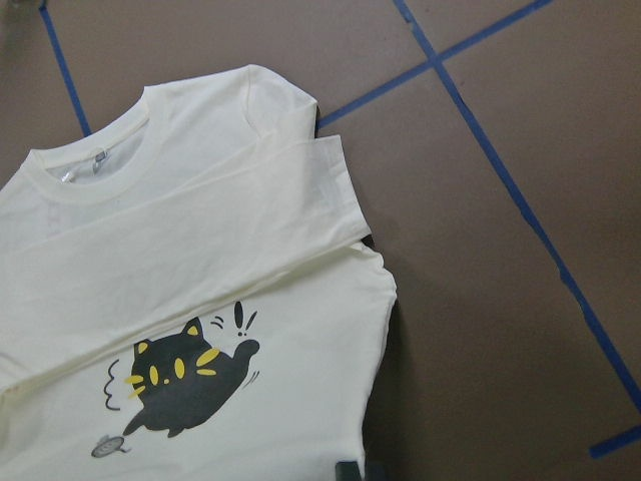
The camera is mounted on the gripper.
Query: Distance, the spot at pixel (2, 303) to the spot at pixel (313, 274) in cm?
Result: 37.5 centimeters
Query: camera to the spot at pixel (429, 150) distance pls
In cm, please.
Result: 47.9 centimeters
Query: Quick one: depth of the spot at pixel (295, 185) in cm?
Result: 49.8 centimeters
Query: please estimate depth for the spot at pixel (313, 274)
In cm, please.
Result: 47.5 centimeters
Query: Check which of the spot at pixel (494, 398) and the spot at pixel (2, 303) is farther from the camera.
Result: The spot at pixel (2, 303)
